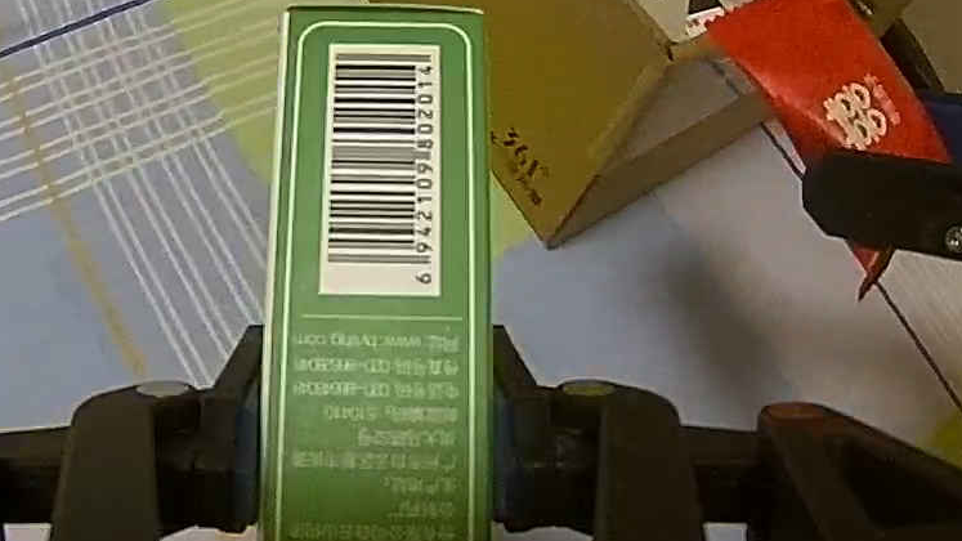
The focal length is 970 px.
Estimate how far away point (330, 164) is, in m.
0.122
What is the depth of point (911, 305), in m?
0.376
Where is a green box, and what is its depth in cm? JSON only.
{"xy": [375, 510], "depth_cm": 10.7}
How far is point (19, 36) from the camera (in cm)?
38.2
